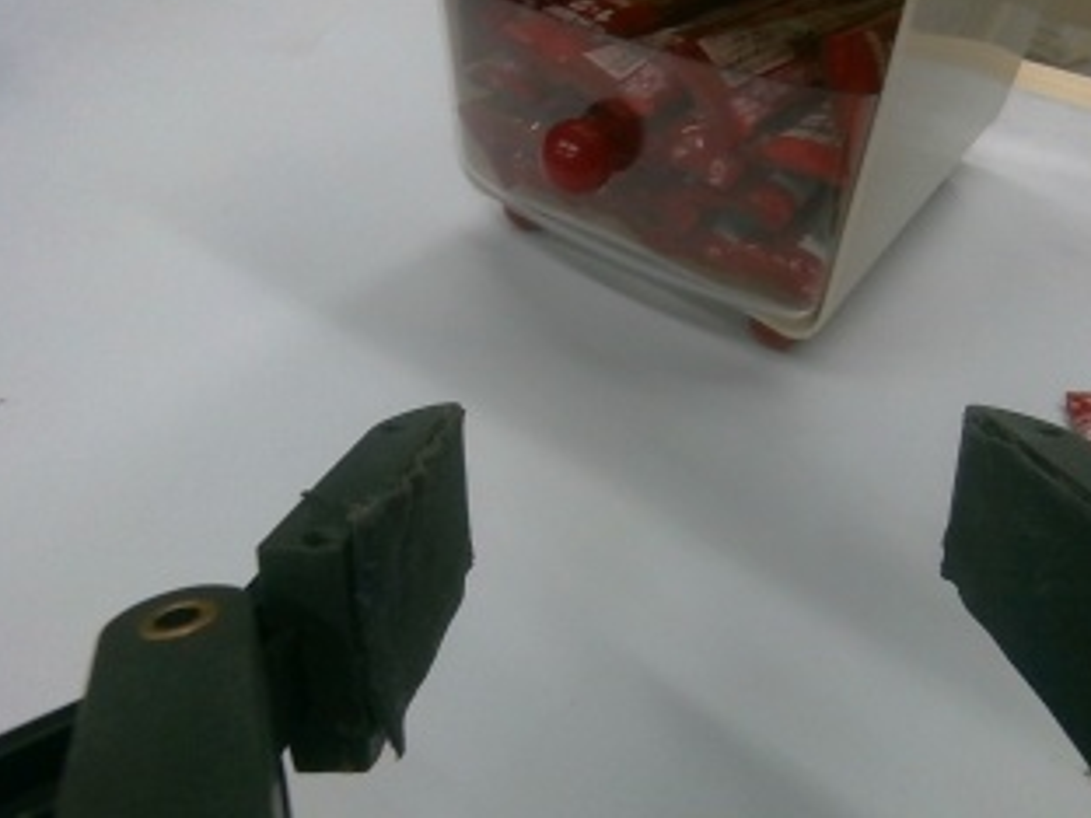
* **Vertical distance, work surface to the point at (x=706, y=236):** 3.6 cm
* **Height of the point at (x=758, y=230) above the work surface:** 4.3 cm
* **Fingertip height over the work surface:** 6.1 cm
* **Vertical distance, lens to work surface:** 14.8 cm
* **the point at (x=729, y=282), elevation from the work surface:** 2.6 cm
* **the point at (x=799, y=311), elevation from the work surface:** 2.7 cm
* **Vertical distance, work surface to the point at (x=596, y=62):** 6.8 cm
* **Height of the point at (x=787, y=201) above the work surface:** 5.2 cm
